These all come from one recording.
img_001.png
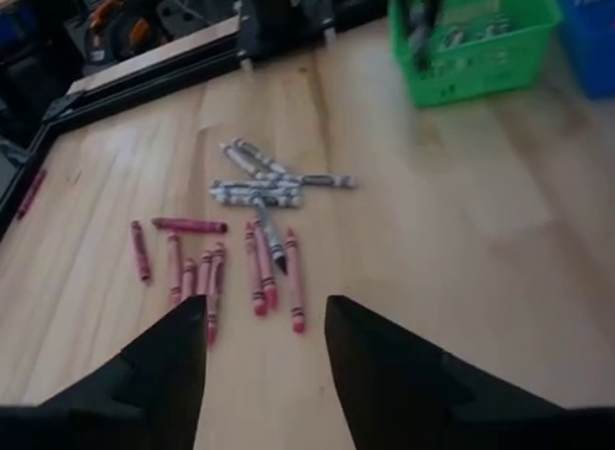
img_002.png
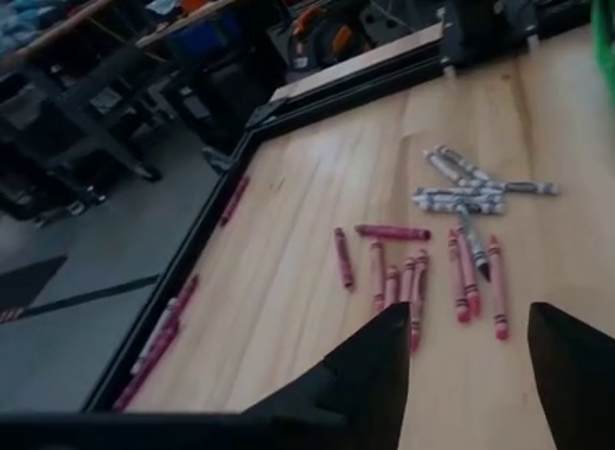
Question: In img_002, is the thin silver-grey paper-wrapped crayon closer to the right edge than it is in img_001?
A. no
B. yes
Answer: B

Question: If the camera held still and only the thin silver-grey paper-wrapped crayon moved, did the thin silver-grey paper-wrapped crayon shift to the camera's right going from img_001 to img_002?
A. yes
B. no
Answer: A

